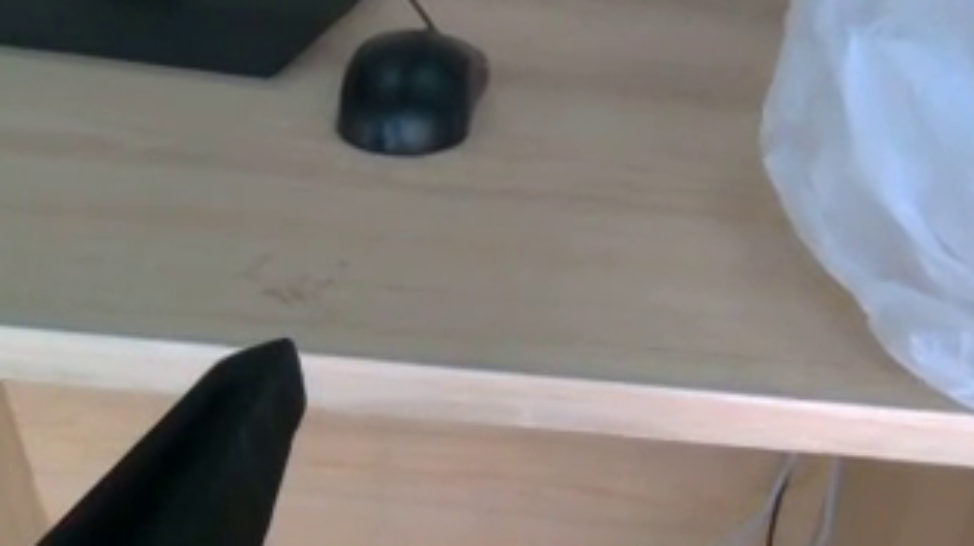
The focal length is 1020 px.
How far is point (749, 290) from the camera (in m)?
0.33
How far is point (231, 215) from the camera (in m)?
0.34
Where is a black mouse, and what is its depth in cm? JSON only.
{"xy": [414, 85], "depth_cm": 39.7}
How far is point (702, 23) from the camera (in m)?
0.57
